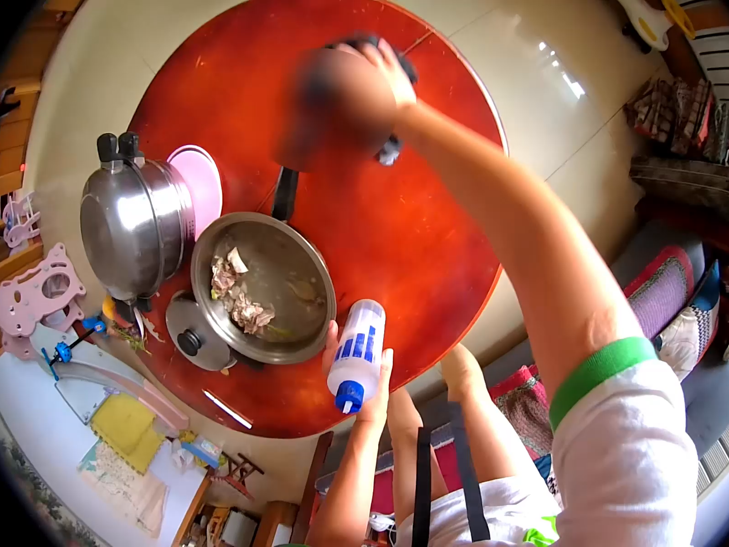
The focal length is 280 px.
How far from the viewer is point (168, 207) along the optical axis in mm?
377

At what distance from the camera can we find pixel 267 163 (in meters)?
0.42

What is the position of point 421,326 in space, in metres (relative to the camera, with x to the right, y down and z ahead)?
(0.104, 0.098, 0.498)

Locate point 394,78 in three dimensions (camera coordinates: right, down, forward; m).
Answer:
(0.037, -0.268, 0.317)

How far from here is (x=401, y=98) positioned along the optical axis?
0.32 meters

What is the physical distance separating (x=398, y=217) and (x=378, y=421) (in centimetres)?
31.6

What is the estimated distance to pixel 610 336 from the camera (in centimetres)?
10.5

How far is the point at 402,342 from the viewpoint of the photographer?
0.52 meters

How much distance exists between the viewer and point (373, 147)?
1.257 ft

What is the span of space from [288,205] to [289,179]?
0.04 m

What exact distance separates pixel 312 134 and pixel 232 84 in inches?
7.62

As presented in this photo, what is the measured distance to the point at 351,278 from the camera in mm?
489

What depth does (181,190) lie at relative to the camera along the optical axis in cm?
39.8

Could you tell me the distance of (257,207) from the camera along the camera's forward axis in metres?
0.45

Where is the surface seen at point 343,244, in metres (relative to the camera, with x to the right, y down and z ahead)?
(-0.035, -0.049, 0.465)
